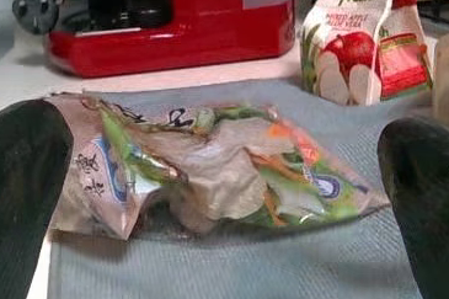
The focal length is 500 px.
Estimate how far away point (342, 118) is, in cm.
31.6
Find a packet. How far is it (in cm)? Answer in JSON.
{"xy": [223, 164], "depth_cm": 20.4}
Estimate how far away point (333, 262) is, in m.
0.18
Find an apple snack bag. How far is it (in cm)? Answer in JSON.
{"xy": [362, 38], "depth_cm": 33.3}
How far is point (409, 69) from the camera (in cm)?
33.7
